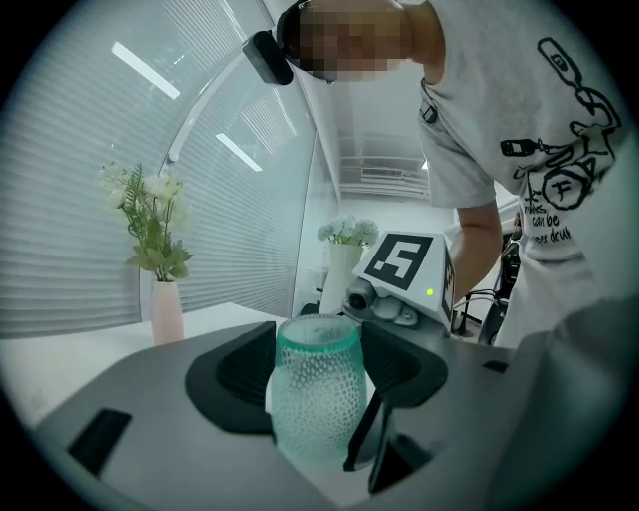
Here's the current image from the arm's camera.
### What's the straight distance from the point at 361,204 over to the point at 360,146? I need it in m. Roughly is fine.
1.4 m.

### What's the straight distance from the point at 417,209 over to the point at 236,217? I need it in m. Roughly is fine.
4.1 m.

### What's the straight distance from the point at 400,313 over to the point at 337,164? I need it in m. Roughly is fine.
3.3 m.

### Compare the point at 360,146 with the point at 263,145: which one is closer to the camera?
The point at 263,145.

